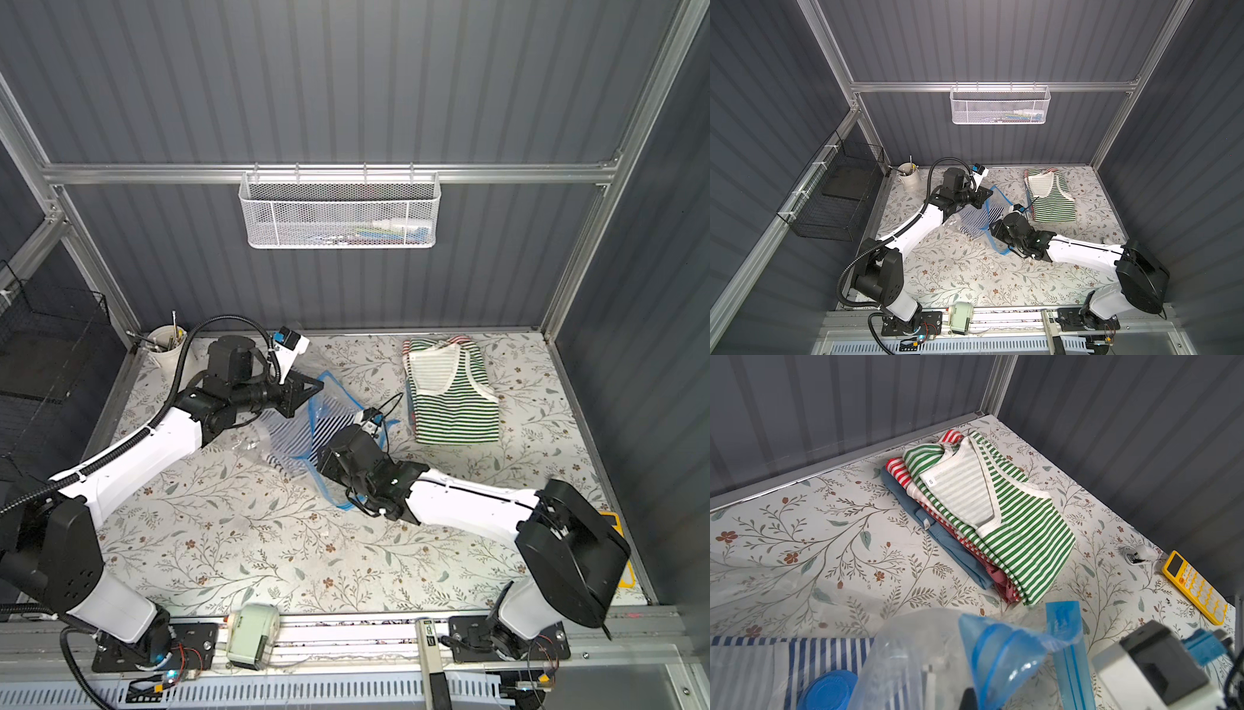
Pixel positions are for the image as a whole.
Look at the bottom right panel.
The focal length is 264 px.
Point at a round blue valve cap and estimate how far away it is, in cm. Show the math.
Pixel: (827, 702)
Edges: (801, 692), (846, 709)
Size in pixels = sqrt((846 - 801)^2 + (709 - 692)^2) = 48 px
True size: about 4.5 cm
Depth = focal length * true size / size in pixels = 264 * 4.5 / 48 = 24.8 cm
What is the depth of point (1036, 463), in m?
0.631
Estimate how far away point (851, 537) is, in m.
0.369
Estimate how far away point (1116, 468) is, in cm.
61.1
